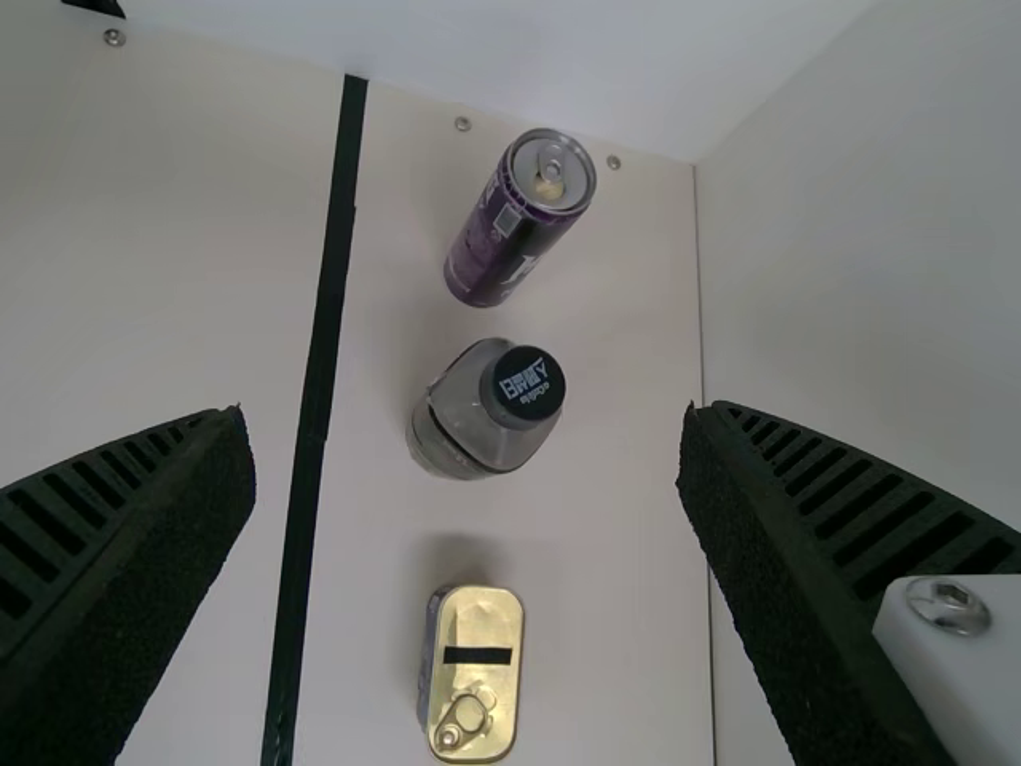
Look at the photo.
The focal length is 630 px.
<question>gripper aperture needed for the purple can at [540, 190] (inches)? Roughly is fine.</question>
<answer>roughly 2 inches</answer>
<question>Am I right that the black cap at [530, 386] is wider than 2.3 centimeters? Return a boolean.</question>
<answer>true</answer>
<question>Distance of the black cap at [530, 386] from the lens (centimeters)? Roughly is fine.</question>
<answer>roughly 30 centimeters</answer>
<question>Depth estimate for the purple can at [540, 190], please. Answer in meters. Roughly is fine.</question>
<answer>roughly 0.35 meters</answer>
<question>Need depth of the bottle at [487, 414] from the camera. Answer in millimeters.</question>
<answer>roughly 318 millimeters</answer>
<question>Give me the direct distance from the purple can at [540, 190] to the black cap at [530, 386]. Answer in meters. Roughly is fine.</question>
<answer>roughly 0.12 meters</answer>
